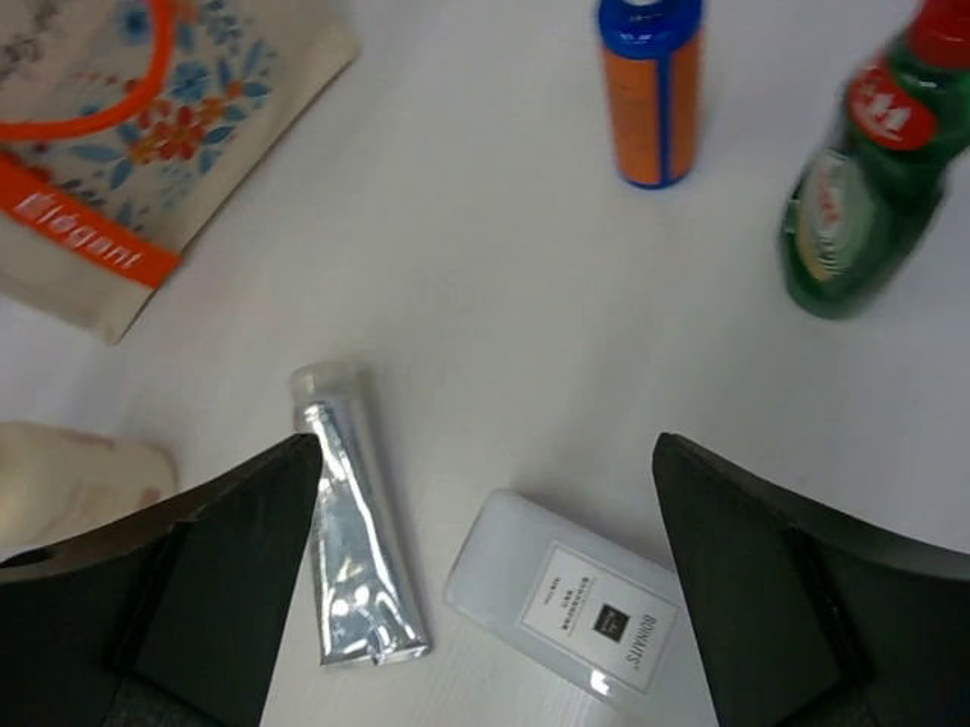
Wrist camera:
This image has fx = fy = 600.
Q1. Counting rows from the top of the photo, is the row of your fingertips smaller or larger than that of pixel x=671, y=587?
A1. smaller

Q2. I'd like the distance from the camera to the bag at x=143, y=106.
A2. 42.6 centimeters

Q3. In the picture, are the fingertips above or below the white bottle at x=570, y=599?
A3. above

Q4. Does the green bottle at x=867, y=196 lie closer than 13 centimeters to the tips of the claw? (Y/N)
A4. N

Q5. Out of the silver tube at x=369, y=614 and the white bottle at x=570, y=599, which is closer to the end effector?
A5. the white bottle

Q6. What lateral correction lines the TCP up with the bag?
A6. 25.0 centimeters left

